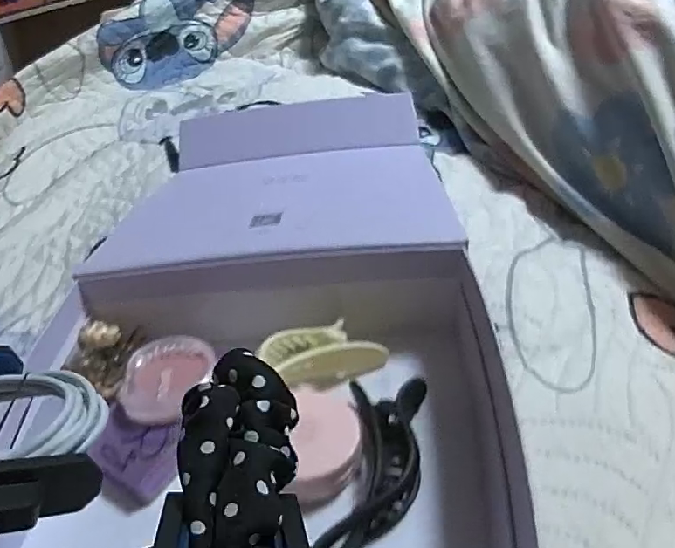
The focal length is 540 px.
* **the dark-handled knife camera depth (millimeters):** Can't see any dark-handled knife
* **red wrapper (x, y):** No red wrapper in view
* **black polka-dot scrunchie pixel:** (x=234, y=469)
